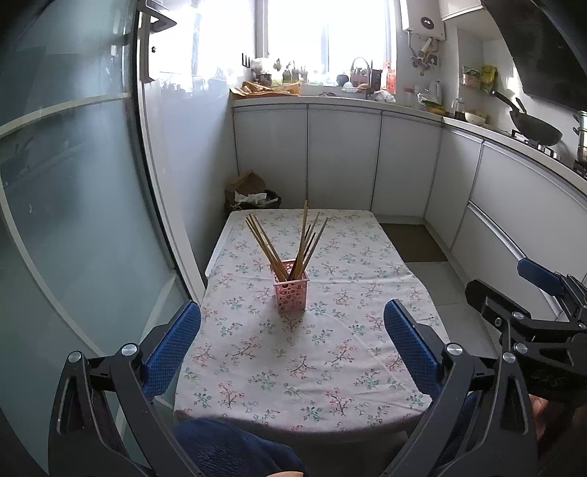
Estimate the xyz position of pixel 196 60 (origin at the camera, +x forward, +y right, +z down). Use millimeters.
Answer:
(571, -357, -657)

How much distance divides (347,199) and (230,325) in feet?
3.46

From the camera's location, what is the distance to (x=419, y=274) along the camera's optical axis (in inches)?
40.64

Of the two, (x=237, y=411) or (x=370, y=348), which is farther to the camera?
(x=370, y=348)

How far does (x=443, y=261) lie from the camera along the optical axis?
1095mm

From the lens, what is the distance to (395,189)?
49.39 inches

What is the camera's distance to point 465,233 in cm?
90.2

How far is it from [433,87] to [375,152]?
34.38 inches

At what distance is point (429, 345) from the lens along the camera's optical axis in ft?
0.23

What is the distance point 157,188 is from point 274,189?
977 mm

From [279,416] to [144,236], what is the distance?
397 mm

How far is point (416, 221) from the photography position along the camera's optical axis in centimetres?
137.4

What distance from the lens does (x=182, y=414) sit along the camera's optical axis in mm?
283

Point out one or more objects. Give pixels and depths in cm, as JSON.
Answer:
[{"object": "floral-cloth counter", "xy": [294, 367], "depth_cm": 39.5}, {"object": "pink perforated basket", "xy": [290, 294], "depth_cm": 48.7}]

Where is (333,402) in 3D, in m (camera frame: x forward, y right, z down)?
(0.330, 0.072, 0.293)

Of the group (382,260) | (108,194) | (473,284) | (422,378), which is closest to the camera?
(422,378)

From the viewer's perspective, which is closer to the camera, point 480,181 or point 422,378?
point 422,378

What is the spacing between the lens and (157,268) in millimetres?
379
